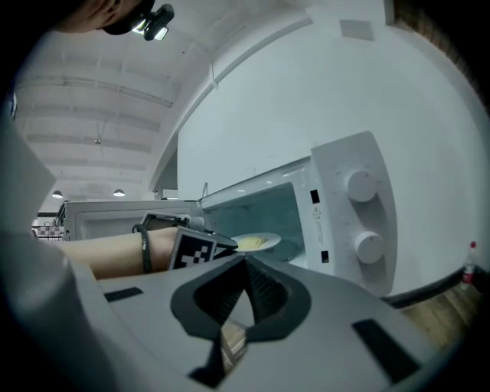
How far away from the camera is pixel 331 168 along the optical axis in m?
0.13

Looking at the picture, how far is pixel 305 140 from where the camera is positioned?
1.581ft

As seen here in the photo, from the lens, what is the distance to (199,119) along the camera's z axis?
3.788 feet

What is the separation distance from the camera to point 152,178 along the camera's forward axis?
289.8 centimetres

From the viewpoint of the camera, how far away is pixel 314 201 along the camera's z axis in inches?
6.81

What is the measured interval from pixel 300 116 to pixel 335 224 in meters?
0.60

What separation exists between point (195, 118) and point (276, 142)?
1266 millimetres

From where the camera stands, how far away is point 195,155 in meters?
1.15

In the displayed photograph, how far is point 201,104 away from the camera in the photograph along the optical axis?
3.832ft

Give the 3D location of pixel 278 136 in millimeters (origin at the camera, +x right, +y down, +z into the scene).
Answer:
(174, -326, 572)

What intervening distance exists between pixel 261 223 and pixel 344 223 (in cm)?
41.1

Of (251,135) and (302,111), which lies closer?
(302,111)

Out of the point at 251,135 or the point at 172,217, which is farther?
the point at 251,135

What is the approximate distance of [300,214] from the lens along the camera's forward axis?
0.19 meters

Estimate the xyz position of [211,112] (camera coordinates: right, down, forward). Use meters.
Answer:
(-0.348, -0.853, 0.999)

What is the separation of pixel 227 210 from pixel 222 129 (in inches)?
29.63

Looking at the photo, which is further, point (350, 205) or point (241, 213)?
point (241, 213)
